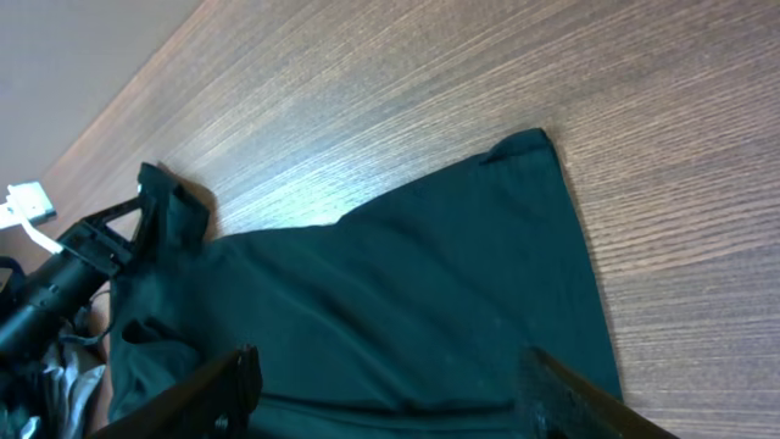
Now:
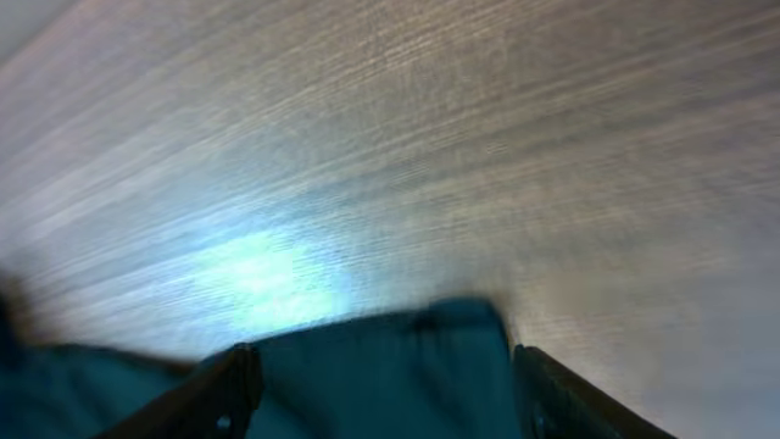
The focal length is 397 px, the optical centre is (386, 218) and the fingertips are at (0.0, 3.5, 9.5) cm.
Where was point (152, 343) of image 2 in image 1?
[300, 219]
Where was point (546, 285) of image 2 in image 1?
[583, 117]
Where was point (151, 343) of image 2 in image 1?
[299, 219]
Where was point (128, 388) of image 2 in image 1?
[289, 243]
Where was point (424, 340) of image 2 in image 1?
[499, 166]
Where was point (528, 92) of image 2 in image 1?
out of view
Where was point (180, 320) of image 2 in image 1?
[320, 197]
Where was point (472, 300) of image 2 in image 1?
[532, 132]
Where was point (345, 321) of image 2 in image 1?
[441, 169]
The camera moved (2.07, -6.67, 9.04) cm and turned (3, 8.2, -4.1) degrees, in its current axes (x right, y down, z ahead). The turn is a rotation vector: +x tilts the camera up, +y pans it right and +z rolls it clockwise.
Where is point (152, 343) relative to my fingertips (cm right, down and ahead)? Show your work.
In image 1: (300, 219)
Lens distortion: small
Without the rotation = (300, 219) rotated by (-3, -8.2, 4.1) degrees = (237, 232)
Parallax in y = 232 − 343 = -111 px
Pixels from centre = 232 − 218 = 14 px
Depth = (focal length × move down − pixels from centre × move ahead) / parallax = (397 × (-6.67) − 14 × 9.04) / (-111) = (-2647.99 − 126.56) / (-111) = -2774.55 / (-111) = 25.0 cm
Right of the camera ≈ -14.9 cm
Down from the camera ≈ 8.0 cm
Offset = (right, down, depth) − fingertips = (-14.9, 8.0, 25.0) − (0.0, 3.5, 9.5) = (-14.9, 4.5, 15.5) cm
Would the fingertips close on that exact spot? no
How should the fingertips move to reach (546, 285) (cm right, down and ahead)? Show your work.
In image 1: (583, 117)
Lens distortion: small
Without the rotation = (583, 117) rotated by (-3, -8.2, 4.1) degrees = (520, 155)
Parallax in y = 155 − 285 = -130 px
Pixels from centre = 155 − 218 = -63 px
Depth = (focal length × move down − pixels from centre × move ahead) / parallax = (397 × (-6.67) − (-63) × 9.04) / (-130) = (-2647.99 − (-569.52)) / (-130) = -2078.47 / (-130) = 16.0 cm
Right of the camera = (x − centre x) × depth / focal length = (546 − 386) × 16.0 / 397 = 6.4 cm
Down from the camera = (y − centre y) × depth / focal length = (285 − 218) × 16.0 / 397 = 2.7 cm
Offset = (right, down, depth) − fingertips = (6.4, 2.7, 16.0) − (0.0, 3.5, 9.5) = (6.4, -0.8, 6.5) cm
Would the fingertips close on that exact spot? no
